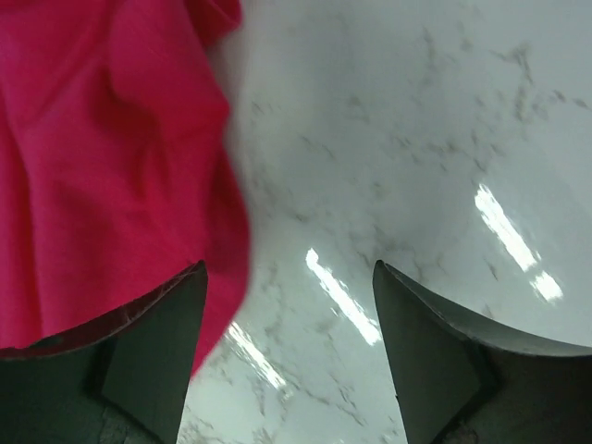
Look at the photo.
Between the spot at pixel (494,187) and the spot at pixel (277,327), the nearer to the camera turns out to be the spot at pixel (494,187).
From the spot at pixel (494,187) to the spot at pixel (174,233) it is 13 cm.
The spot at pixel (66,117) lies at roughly 14 cm from the camera.
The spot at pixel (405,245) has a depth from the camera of 15 cm.
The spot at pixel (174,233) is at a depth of 16 cm.
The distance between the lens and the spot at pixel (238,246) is 16 cm.
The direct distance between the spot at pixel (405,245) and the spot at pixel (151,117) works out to 11 cm.
